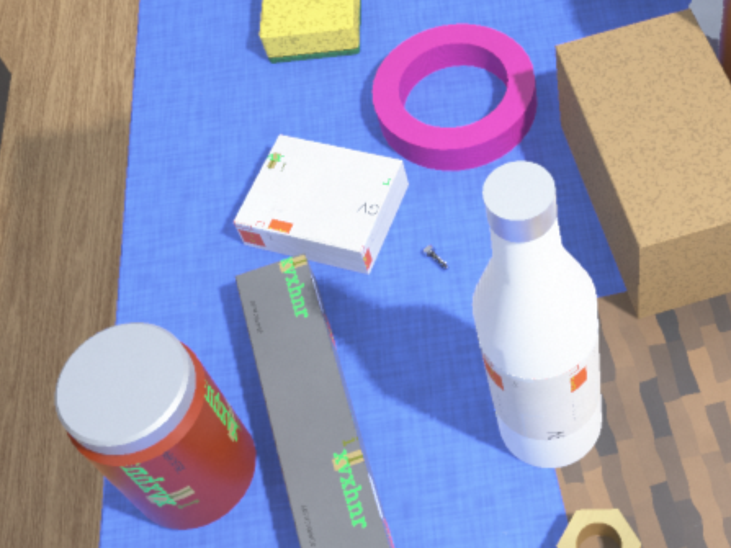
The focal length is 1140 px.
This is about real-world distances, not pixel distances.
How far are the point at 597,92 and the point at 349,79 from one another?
0.218 metres

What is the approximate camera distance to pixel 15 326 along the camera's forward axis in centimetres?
165.0

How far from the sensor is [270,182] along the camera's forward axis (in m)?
0.754

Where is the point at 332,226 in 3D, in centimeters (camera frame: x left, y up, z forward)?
(2.0, 3.0, 72.6)

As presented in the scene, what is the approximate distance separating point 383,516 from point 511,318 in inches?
6.83

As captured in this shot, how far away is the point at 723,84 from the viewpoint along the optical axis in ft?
2.162

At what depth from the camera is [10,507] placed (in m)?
1.504

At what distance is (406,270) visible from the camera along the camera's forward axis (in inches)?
28.83

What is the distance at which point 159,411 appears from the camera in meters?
0.573

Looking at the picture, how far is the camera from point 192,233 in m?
0.781

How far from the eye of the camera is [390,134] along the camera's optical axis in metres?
0.771

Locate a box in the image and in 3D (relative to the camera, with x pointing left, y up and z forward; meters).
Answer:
[318, 439], at (0.026, -0.092, 0.645)

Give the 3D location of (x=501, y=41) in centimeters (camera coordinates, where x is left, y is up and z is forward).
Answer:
(-9.5, 16.3, 78.7)

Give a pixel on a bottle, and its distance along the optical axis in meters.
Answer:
(537, 324), 0.516 meters

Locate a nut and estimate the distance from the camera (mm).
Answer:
(605, 527), 606 mm

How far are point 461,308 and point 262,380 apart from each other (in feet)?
0.431

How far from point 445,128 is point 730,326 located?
22.8cm
